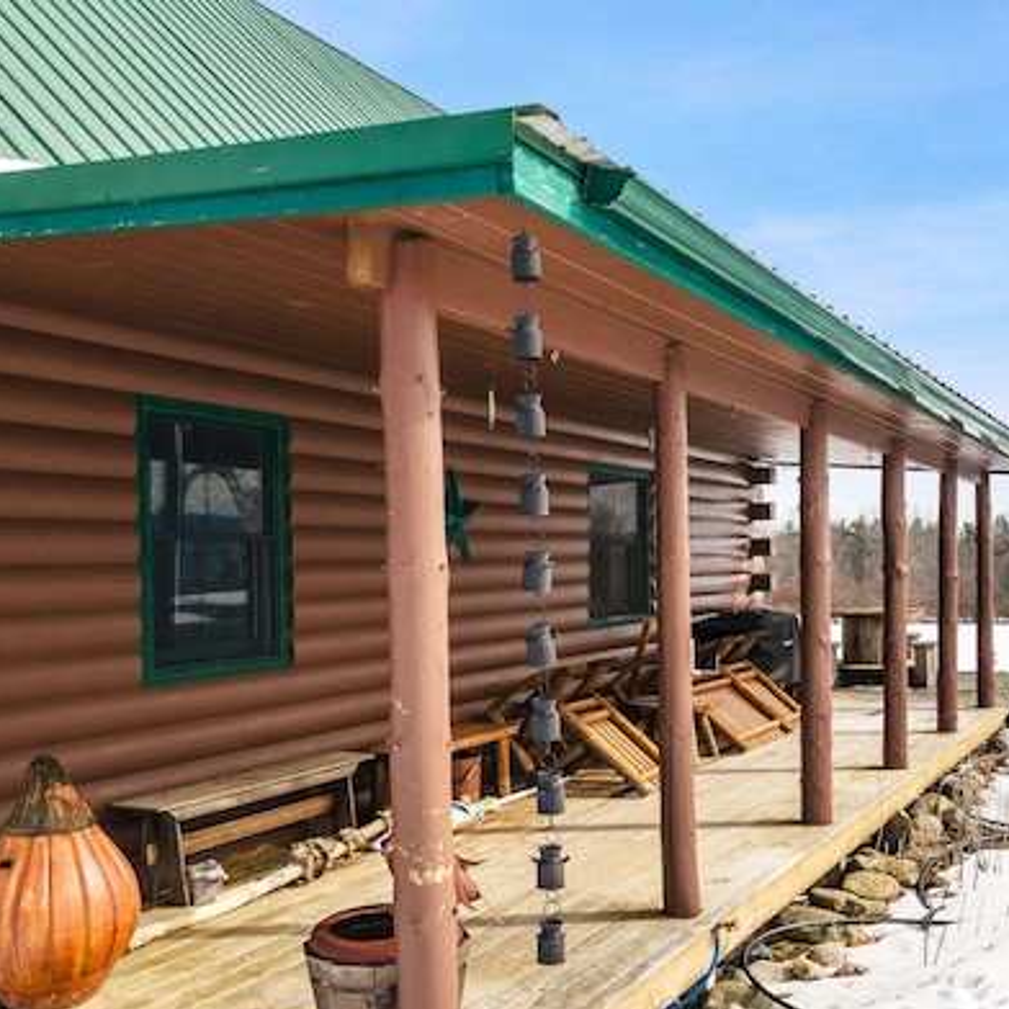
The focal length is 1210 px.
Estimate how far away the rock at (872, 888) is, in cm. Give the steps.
Edge pixels: (842, 881), (903, 890)
True span ≈ 40.3 cm
Apparent span = √((903 − 842)² + (890 − 881)²) = 62 px
Depth = focal length × true span / apparent span = 1210 × 40.3 / 62 = 786.5 cm
